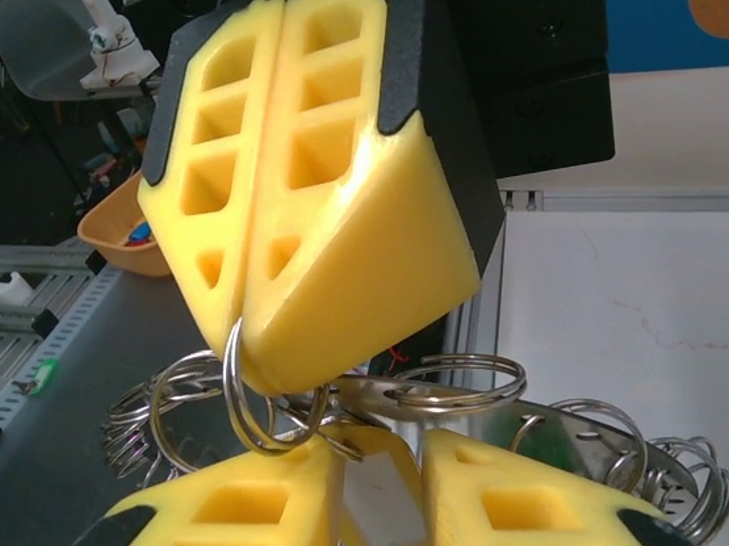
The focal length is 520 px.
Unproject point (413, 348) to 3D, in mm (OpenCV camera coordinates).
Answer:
(50, 77, 525)

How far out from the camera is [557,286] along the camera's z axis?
21.89 inches

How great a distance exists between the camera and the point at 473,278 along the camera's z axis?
0.080 meters

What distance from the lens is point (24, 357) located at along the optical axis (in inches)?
25.03

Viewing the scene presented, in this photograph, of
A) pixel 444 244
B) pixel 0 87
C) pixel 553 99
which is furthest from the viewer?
pixel 0 87

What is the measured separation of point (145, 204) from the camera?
8.4cm

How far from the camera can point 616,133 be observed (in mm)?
659

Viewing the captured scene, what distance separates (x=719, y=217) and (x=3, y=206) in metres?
3.046

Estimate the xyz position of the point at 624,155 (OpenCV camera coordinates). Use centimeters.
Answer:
(34.9, -15.8, 67.8)

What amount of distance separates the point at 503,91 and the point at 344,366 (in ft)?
0.244

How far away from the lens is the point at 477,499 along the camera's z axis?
2.65 inches

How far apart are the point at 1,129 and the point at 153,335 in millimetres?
3312

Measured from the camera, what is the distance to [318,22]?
82mm

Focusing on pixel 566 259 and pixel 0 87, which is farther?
pixel 0 87

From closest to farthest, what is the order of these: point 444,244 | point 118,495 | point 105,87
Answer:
point 444,244, point 118,495, point 105,87

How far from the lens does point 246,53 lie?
89 millimetres

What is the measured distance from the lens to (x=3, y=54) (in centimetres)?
171.8

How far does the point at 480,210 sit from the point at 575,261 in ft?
1.762

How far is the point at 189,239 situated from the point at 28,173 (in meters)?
3.346

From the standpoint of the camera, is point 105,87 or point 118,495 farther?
point 105,87

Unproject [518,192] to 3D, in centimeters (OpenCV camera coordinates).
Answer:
(21.5, -11.3, 71.3)

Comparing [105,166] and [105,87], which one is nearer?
[105,87]
